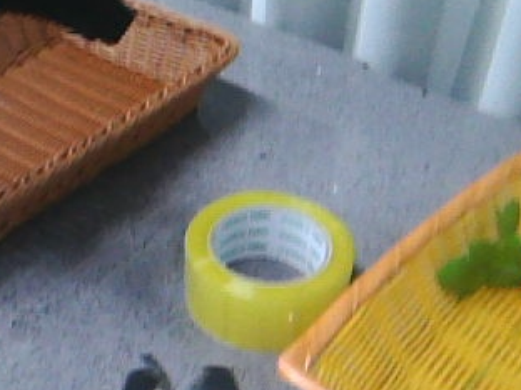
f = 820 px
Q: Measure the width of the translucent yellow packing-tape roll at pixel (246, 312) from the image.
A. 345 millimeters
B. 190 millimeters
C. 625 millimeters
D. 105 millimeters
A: D. 105 millimeters
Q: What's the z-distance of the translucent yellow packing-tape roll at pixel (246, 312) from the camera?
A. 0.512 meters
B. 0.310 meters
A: A. 0.512 meters
